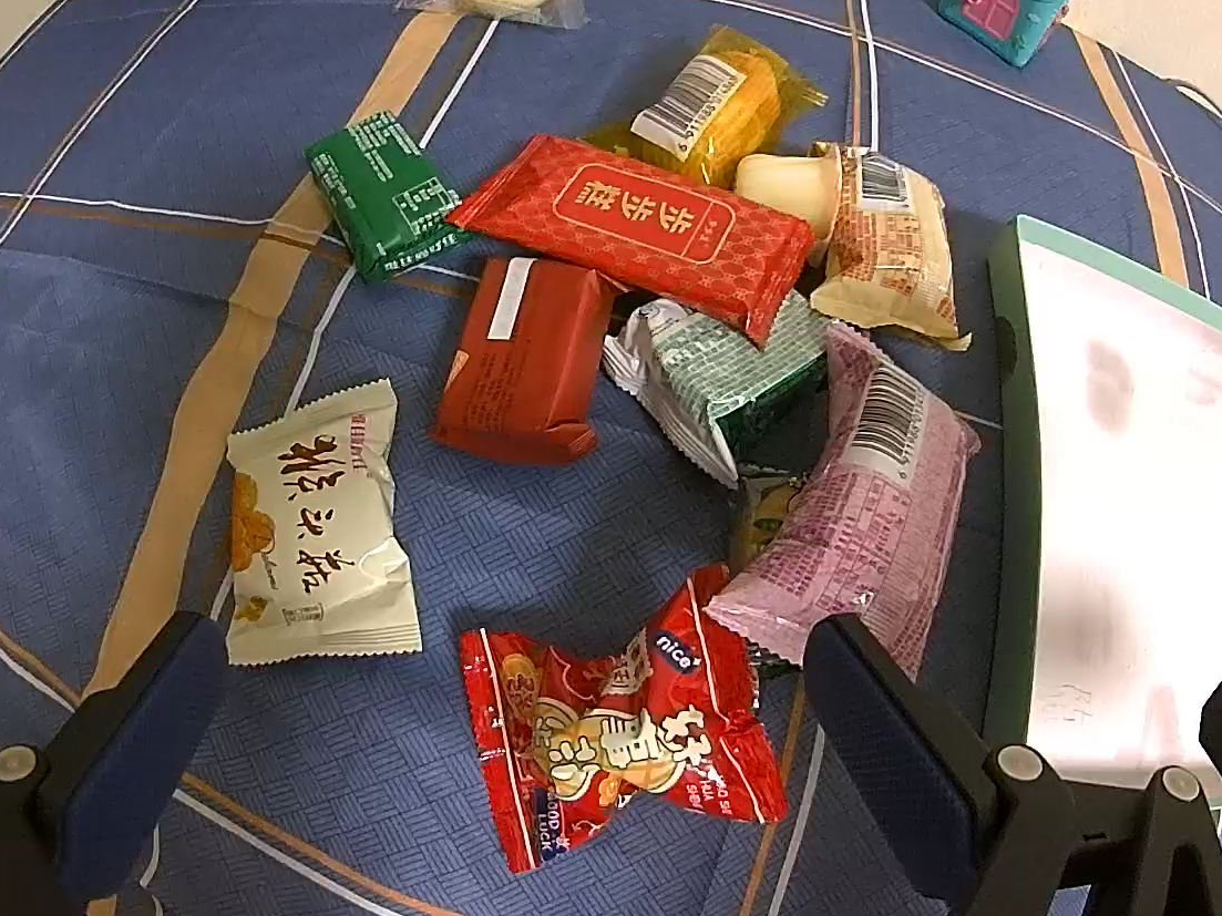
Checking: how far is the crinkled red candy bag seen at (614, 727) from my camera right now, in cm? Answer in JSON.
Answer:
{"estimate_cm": 15.1}
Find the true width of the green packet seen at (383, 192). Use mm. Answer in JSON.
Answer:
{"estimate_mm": 44}
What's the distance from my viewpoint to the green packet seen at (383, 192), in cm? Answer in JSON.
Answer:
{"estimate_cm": 24.8}
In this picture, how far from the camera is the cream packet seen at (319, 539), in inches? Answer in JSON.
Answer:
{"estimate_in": 8.0}
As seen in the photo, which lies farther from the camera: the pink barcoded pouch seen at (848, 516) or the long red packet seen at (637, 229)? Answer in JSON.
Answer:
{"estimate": "long red packet"}
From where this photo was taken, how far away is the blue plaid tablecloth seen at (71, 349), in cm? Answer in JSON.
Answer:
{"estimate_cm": 26.3}
